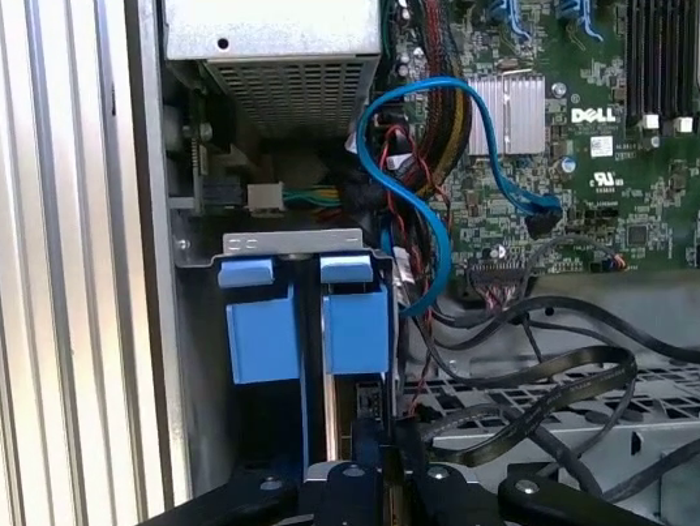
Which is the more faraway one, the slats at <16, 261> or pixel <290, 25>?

My answer is the slats at <16, 261>.

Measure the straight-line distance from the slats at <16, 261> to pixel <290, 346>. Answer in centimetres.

About 23.0 centimetres.

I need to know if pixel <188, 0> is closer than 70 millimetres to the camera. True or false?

false

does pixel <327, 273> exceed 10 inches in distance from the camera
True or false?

false

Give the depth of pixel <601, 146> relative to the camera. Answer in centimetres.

30.7 centimetres or so.

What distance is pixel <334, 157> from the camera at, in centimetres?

The depth is 28.3 centimetres.

